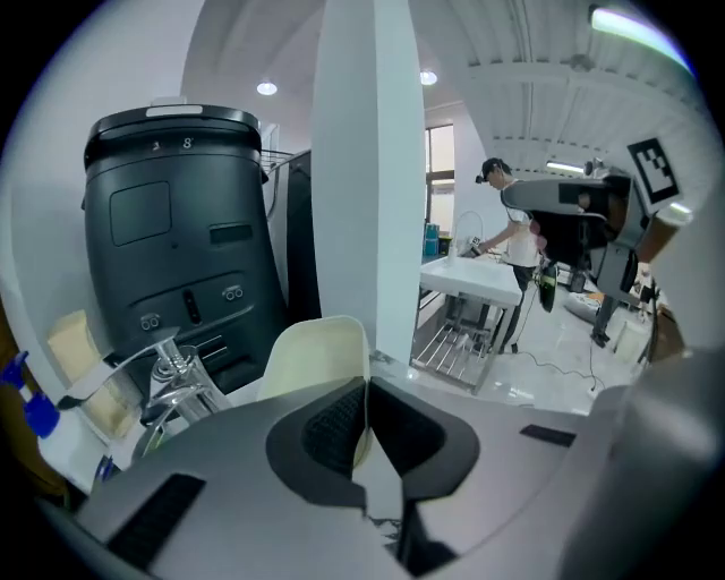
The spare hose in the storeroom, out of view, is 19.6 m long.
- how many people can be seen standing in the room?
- There is one person.
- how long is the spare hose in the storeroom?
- 19.6 m
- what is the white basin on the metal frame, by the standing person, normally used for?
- It's a sink, used for washing things.
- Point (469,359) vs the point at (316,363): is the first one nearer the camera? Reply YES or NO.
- NO
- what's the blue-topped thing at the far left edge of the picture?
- a spray bottle
